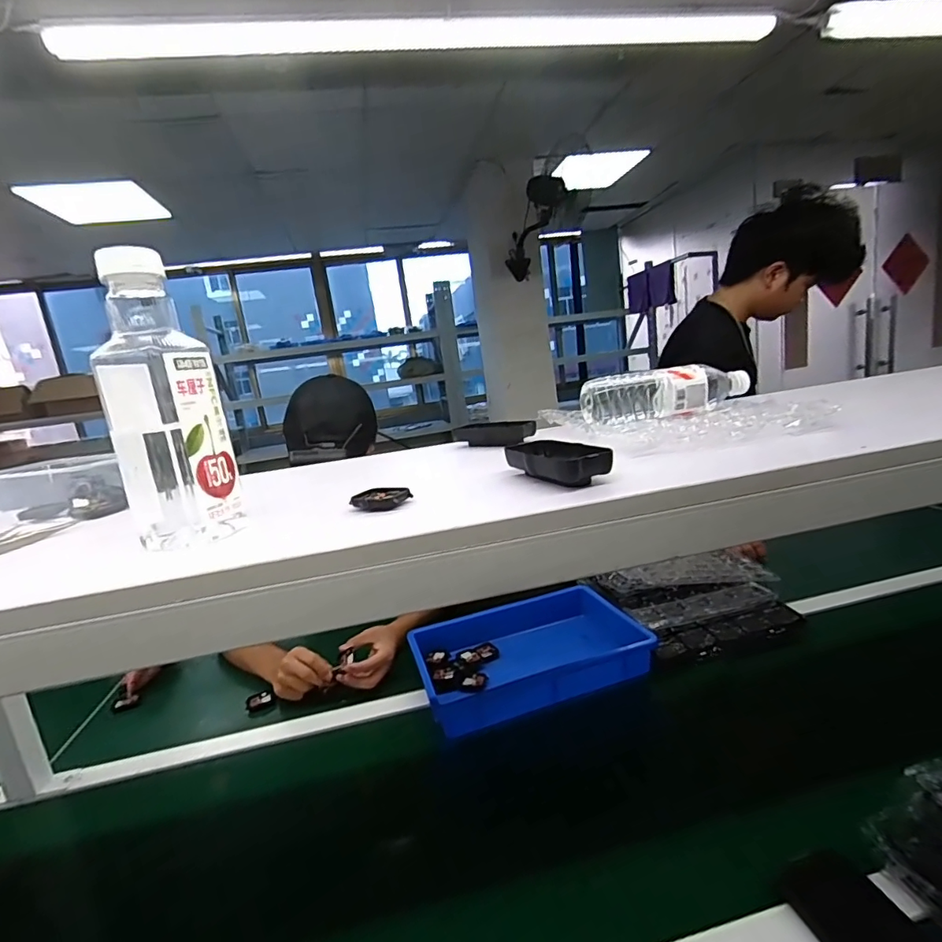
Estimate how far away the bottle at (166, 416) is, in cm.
37.3
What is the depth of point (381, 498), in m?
0.414
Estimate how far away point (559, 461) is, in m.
0.422
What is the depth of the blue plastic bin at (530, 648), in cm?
84.6
